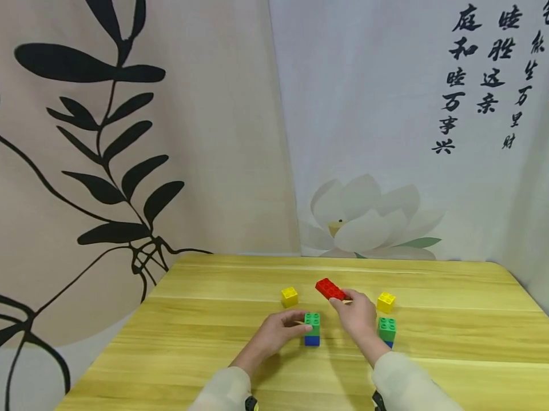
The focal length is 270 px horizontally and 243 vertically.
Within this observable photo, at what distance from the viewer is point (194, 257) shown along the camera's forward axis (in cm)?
89.0

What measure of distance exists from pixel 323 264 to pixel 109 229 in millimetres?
536

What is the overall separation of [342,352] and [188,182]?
22.93 inches

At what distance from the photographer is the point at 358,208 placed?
28.58 inches

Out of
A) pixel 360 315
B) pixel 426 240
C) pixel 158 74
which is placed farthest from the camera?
pixel 426 240

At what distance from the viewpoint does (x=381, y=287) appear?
69.1cm

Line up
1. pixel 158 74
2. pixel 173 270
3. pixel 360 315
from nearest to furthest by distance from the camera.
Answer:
pixel 360 315 < pixel 158 74 < pixel 173 270

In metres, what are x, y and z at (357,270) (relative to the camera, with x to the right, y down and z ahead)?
(0.239, 0.209, 0.765)

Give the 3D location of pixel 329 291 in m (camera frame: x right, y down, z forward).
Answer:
(0.117, 0.203, 0.573)

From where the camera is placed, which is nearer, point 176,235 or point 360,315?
point 360,315

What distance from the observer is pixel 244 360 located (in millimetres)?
456

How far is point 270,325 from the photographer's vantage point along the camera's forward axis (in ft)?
1.700

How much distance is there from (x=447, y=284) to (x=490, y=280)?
0.423ft

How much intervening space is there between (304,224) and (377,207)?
8.29 inches

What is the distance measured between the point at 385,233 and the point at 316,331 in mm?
370

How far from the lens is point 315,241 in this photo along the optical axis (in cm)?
80.9

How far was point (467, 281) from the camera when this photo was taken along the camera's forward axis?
0.686 m

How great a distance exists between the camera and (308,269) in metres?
0.793

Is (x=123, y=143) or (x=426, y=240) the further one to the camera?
(x=426, y=240)

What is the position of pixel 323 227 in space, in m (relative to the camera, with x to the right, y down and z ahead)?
(0.141, 0.071, 0.779)

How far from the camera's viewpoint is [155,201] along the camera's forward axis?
772 millimetres

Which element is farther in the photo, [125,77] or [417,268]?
[417,268]

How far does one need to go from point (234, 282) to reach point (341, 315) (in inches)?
14.33
